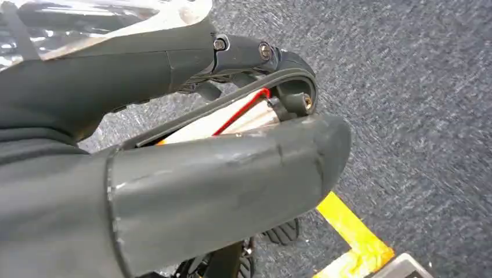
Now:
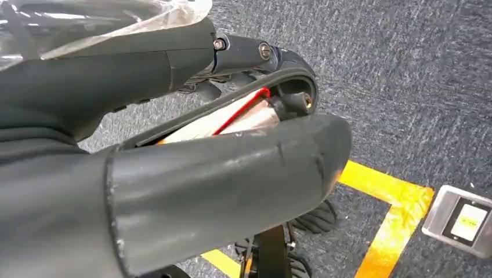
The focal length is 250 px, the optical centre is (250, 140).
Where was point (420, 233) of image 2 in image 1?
out of view
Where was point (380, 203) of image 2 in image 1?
[342, 242]
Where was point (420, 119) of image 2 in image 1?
[414, 186]
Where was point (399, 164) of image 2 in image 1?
[376, 216]
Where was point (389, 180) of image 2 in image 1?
[360, 226]
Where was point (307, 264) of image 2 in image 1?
[253, 265]
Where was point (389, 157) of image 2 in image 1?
[369, 206]
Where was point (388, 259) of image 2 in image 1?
out of view
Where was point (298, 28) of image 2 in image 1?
[344, 48]
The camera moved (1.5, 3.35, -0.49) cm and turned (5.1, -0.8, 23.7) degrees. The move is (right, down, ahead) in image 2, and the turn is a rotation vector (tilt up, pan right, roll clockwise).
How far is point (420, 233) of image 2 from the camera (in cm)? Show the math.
Match in image 1: out of view, so can't triangulate
Depth by eye ≈ 47.3 cm
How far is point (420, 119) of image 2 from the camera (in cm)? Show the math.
Match in image 1: (414, 186)
Lens distortion: small
Corrected for the turn = (414, 186) rotated by (-5.1, 0.8, -23.7) degrees = (430, 137)
Shift in y = 137 − 119 = 18 px
Pixels from centre = 137 − 140 = -3 px
Depth = (focal length × move down − pixels from centre × move ahead) ÷ shift = (250 × 3.35 − (-3) × (-0.49)) ÷ 18 = (837.5 − 1.47) ÷ 18 = 836.03 ÷ 18 = 46.4 cm
